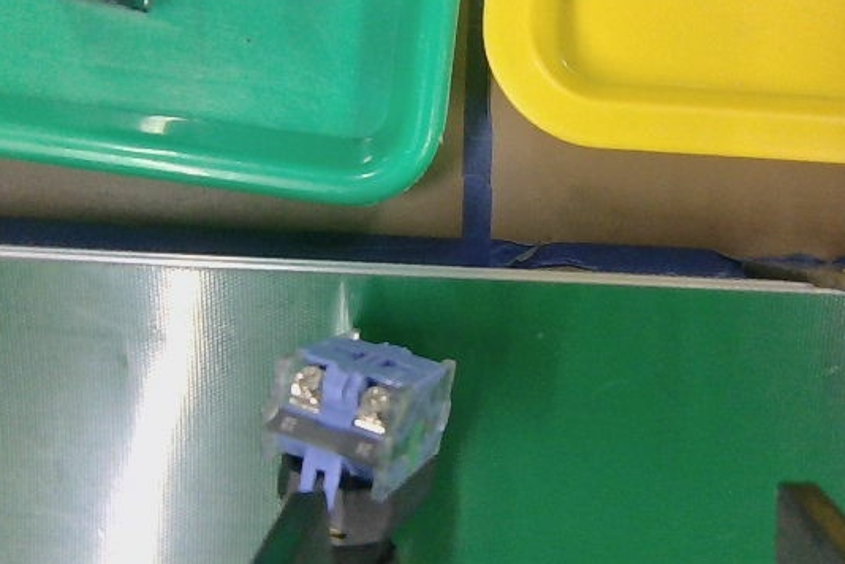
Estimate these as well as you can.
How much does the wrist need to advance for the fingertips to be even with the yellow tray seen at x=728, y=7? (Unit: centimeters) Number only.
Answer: 9.9
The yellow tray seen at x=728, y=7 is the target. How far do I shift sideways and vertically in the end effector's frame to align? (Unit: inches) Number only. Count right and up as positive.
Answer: 2.6, 4.9
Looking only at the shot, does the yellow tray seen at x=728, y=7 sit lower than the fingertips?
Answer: no
